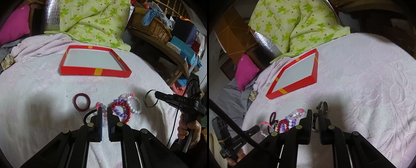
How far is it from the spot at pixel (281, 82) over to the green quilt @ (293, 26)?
64.9 cm.
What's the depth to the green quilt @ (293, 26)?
59.1 cm.
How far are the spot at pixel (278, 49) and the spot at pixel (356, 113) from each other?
107.3 cm.
